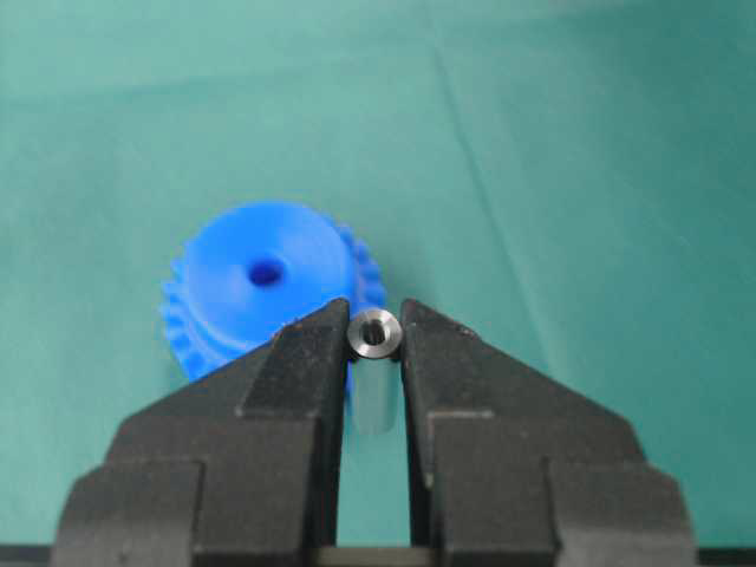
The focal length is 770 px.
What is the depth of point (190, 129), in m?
0.35
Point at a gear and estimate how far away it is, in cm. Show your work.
Location: (267, 295)
Edge pixels: (162, 314), (355, 238)
Size in the image = √((355 − 162)² + (314 − 238)²) = 207 px
Physical size ≈ 7.5 cm
Depth = focal length × physical size / size in the image = 770 × 7.5 / 207 = 27.9 cm
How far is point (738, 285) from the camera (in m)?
0.31
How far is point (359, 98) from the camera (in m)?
0.36
